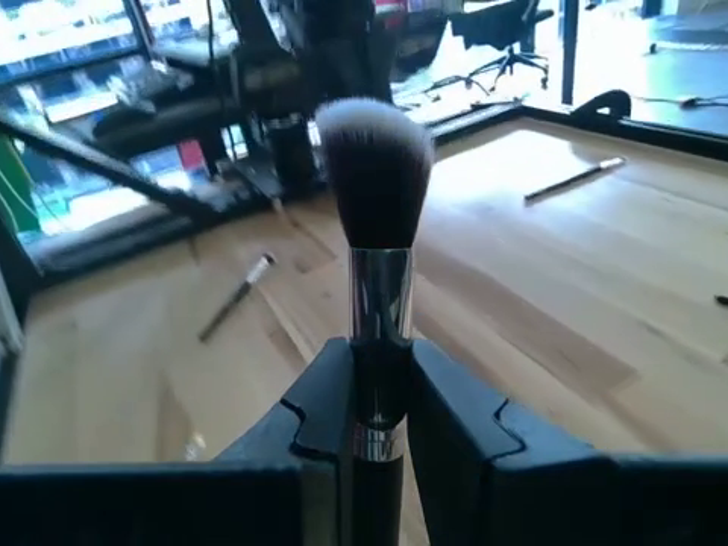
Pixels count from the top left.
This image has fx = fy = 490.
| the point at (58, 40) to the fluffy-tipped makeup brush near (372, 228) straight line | 3572 millimeters |
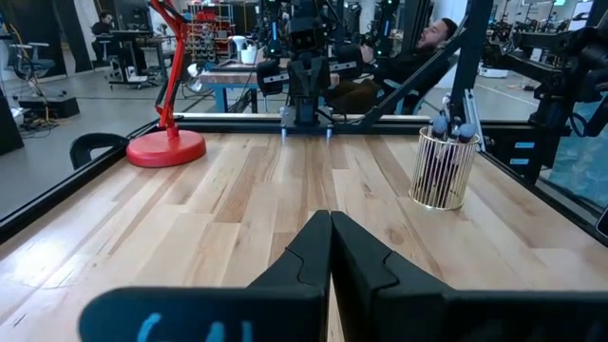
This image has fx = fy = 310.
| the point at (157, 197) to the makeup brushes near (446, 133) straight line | 426 millimeters |
